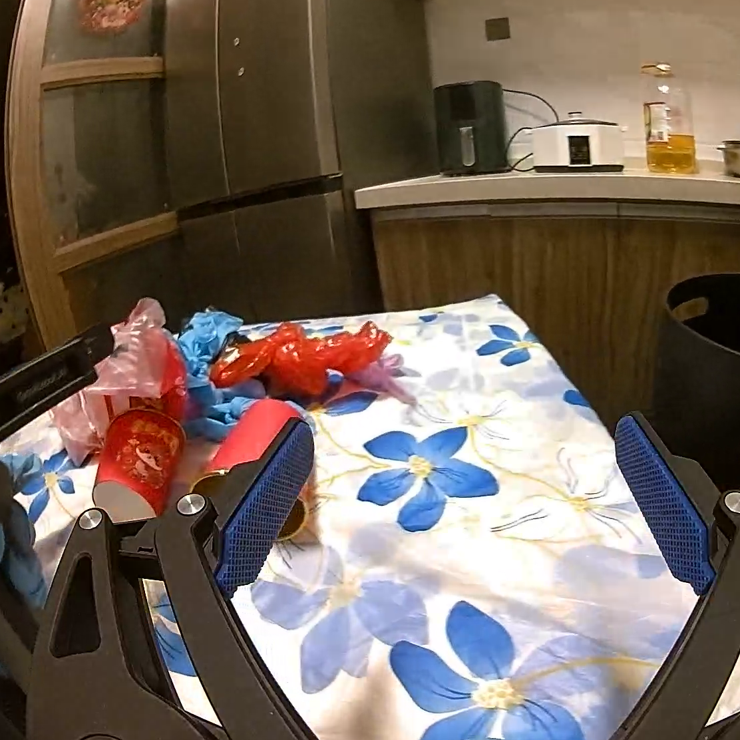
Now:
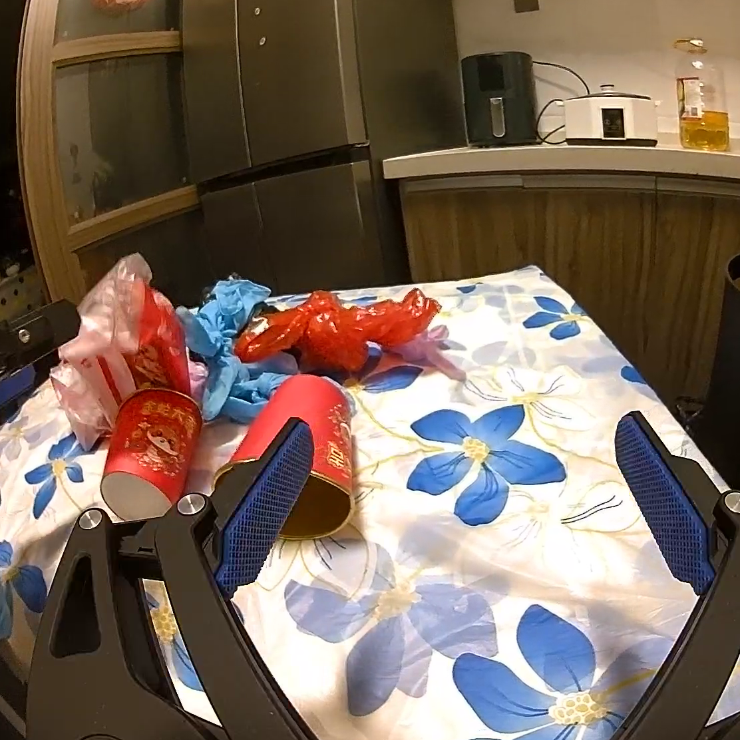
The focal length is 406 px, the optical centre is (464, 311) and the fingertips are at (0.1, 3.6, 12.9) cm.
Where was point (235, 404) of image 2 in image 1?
[211, 425]
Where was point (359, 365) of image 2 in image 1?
[320, 390]
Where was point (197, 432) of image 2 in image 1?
[179, 450]
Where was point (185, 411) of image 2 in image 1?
[170, 431]
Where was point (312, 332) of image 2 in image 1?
[278, 361]
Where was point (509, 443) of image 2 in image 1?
[450, 461]
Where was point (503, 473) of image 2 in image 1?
[443, 487]
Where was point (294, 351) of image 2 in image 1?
[262, 377]
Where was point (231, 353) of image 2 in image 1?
[207, 378]
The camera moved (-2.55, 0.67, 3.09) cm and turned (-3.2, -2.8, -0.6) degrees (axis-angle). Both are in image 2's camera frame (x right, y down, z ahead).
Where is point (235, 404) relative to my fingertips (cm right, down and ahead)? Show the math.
In image 1: (211, 425)
Lens distortion: too large to triangulate
Estimated depth ≈ 25.2 cm
Right of the camera ≈ -16.4 cm
Down from the camera ≈ 6.7 cm
From the fingertips = (right, down, depth) - fingertips = (-16.4, 6.7, 25.2) - (0.1, 3.6, 12.9) = (-16.5, 3.1, 12.3) cm
Is that point where the fingertips would close? no
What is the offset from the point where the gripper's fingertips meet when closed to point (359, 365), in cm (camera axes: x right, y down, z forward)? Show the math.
In image 1: (320, 390)
Lens distortion: too large to triangulate
Estimated depth ≈ 30.3 cm
Right of the camera ≈ -8.1 cm
Down from the camera ≈ 4.1 cm
From the fingertips = (right, down, depth) - fingertips = (-8.1, 4.1, 30.3) - (0.1, 3.6, 12.9) = (-8.2, 0.5, 17.4) cm
Is that point where the fingertips would close? no
